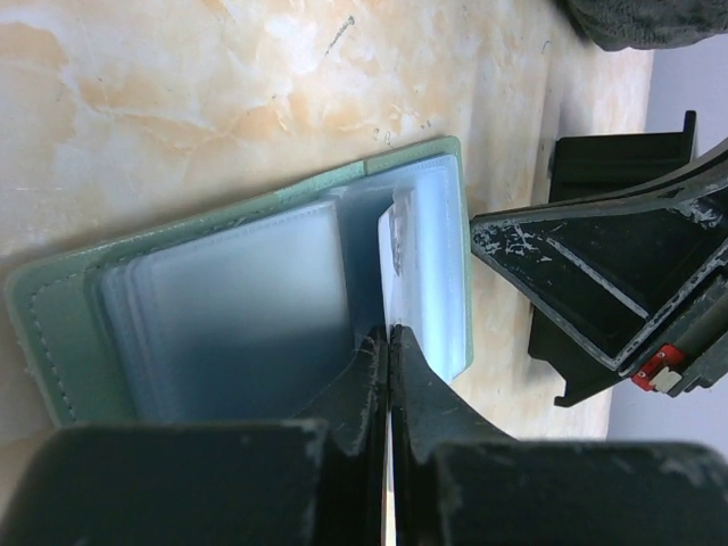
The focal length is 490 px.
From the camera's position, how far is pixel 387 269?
156mm

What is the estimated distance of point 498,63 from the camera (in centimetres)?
23.3

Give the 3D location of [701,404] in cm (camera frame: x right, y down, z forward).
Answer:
(45.3, 17.6, 63.0)

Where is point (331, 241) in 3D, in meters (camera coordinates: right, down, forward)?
(-0.009, -0.009, 0.141)

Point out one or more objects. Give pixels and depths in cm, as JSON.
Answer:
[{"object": "pale silvery credit card", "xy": [397, 250], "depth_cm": 16.5}, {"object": "card holder", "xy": [48, 313], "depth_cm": 8.8}]

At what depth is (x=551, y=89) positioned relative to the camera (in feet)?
0.98

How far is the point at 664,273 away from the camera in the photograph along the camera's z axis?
17.4 centimetres

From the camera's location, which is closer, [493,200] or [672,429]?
[493,200]

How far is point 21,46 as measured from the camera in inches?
3.28

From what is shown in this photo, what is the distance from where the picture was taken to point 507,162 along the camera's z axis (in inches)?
10.02

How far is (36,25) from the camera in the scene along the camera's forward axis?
0.09m

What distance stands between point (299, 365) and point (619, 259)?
4.99 inches

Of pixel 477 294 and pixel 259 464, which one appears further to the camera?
pixel 477 294

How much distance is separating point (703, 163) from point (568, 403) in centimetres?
16.5

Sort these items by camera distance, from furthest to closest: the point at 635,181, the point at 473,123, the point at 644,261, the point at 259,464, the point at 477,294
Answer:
the point at 635,181, the point at 477,294, the point at 473,123, the point at 644,261, the point at 259,464

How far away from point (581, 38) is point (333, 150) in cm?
28.7

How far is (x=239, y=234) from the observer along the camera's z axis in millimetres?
116

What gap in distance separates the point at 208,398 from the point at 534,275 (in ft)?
0.45
